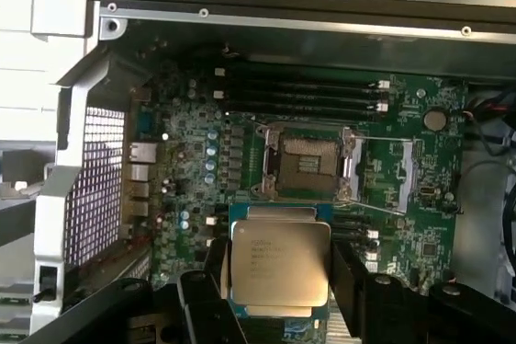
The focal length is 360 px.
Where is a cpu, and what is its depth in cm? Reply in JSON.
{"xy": [280, 264], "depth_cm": 13.8}
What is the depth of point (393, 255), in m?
0.347
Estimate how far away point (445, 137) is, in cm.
34.2
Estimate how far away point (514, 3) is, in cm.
34.5
